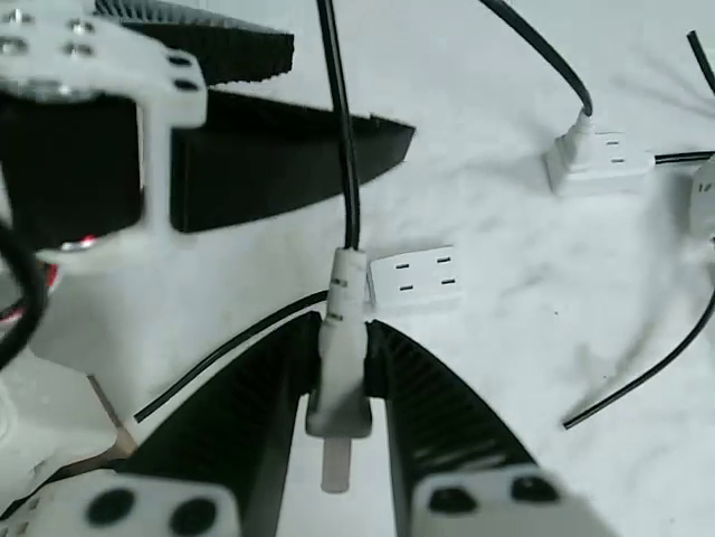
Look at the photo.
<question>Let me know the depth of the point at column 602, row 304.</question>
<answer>26.9 centimetres</answer>
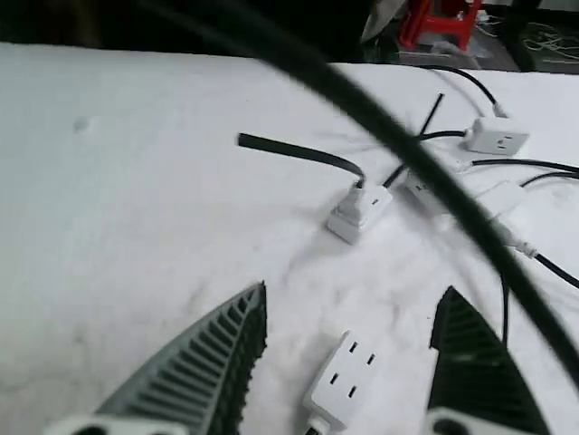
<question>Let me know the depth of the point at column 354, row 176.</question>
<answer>30.5 centimetres</answer>
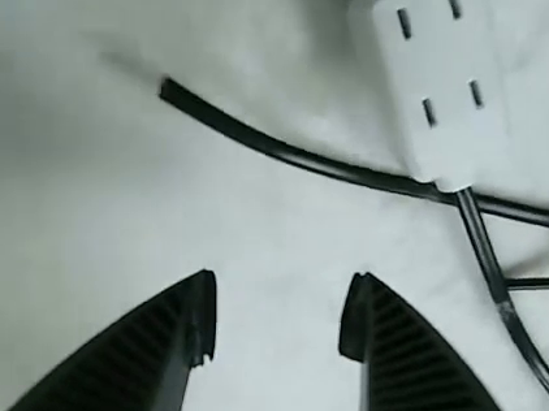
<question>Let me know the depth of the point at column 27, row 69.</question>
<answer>15.1 centimetres</answer>
